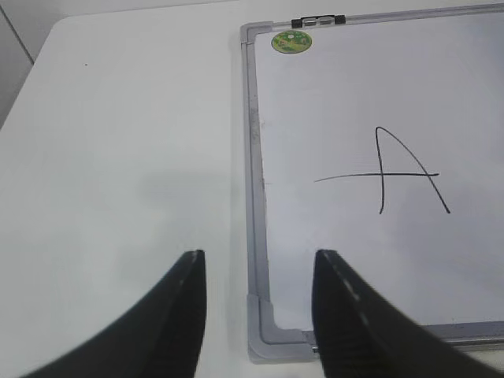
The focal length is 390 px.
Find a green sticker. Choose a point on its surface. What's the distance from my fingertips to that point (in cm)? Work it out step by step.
Where the fingertips would meet: at (259, 278), depth ≈ 12.0 cm
Green sticker: at (291, 41), depth ≈ 52.4 cm
Forward = object depth - fingertip depth = 52.4 - 12.0 = 40.4 cm
Right of the fingertips ≈ 5.1 cm
Down from the fingertips ≈ -21.3 cm
Total distance = √(forward² + right² + down²) = √(40.4² + 5.1² + (-21.3)²) = 46.0 cm
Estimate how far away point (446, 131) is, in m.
0.404
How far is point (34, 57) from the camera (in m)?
0.687
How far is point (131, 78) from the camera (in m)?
0.510
